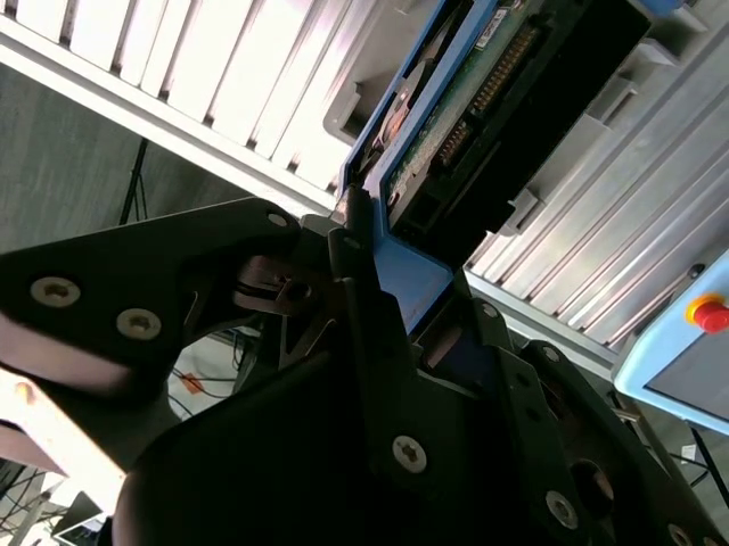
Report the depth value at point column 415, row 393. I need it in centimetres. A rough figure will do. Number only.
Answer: 8
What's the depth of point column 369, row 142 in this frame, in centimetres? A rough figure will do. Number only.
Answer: 23
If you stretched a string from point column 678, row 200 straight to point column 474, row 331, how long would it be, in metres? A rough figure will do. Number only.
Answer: 0.41
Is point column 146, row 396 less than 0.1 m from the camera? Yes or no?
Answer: Yes.
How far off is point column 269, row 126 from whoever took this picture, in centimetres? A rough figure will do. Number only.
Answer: 38
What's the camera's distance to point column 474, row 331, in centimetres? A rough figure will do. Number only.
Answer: 12
